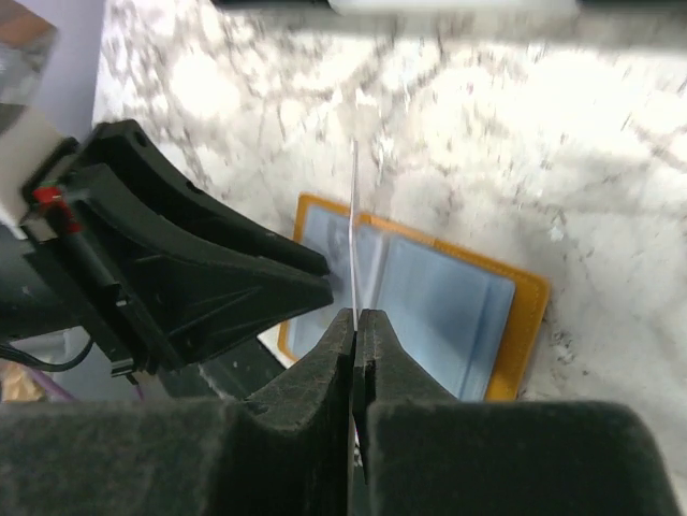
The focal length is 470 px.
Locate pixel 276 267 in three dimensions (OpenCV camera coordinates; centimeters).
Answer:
(-3.1, 0.4, 22.5)

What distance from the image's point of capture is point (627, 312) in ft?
0.506

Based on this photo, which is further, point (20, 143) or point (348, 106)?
point (348, 106)

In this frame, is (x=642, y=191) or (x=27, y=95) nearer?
(x=642, y=191)

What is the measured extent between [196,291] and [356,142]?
4.52 inches

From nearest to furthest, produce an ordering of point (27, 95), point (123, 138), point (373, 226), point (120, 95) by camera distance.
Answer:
point (27, 95)
point (123, 138)
point (373, 226)
point (120, 95)

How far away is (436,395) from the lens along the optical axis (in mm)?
79

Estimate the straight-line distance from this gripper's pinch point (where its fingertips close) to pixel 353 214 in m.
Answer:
0.114

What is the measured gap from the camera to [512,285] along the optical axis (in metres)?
0.179

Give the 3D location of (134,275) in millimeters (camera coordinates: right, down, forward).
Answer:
(-85, 7, 198)

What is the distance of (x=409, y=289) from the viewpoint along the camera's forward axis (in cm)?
21.6

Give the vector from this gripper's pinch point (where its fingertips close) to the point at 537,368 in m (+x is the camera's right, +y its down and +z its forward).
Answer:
(0.071, 0.025, 0.030)

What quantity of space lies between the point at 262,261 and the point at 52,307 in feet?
0.290

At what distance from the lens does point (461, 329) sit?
0.193 m

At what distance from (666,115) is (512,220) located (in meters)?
0.065

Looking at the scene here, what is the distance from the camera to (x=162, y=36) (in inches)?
17.76

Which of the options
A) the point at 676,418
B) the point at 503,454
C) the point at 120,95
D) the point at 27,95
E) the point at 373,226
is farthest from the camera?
the point at 120,95

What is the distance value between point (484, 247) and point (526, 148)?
4.4cm

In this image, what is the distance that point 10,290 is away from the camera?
201 mm

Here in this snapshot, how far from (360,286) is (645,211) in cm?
13.6

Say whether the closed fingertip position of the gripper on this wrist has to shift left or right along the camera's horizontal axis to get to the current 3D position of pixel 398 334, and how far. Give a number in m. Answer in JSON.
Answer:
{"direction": "right", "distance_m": 0.020}

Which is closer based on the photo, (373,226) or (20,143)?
(20,143)

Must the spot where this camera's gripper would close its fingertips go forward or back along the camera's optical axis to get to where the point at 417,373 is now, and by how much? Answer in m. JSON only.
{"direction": "back", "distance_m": 0.059}

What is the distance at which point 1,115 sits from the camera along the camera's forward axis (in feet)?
0.534

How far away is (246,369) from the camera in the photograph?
13.76 inches

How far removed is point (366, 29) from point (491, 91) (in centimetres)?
9.1

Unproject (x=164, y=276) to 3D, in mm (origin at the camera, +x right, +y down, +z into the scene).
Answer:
(-77, 8, 208)
